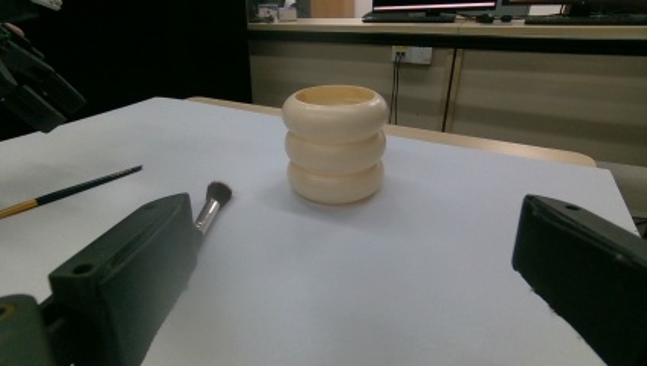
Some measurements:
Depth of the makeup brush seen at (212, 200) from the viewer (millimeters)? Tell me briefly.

The estimated depth of the makeup brush seen at (212, 200) from the camera is 322 mm.

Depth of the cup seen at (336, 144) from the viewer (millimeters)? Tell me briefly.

The estimated depth of the cup seen at (336, 144) from the camera is 297 mm.

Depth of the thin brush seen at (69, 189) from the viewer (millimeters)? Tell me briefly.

The estimated depth of the thin brush seen at (69, 189) from the camera is 368 mm.

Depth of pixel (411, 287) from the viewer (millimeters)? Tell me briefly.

The estimated depth of pixel (411, 287) from the camera is 234 mm.

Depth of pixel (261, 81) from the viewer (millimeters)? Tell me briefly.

The estimated depth of pixel (261, 81) from the camera is 1851 mm.

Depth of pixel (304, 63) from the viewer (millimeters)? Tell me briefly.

The estimated depth of pixel (304, 63) from the camera is 1697 mm.

